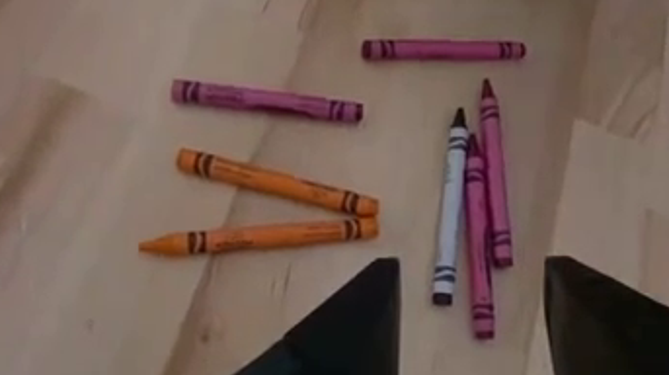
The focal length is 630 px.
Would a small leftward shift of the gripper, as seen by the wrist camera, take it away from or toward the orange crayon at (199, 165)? toward
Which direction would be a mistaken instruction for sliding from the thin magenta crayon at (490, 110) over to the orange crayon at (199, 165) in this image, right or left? right
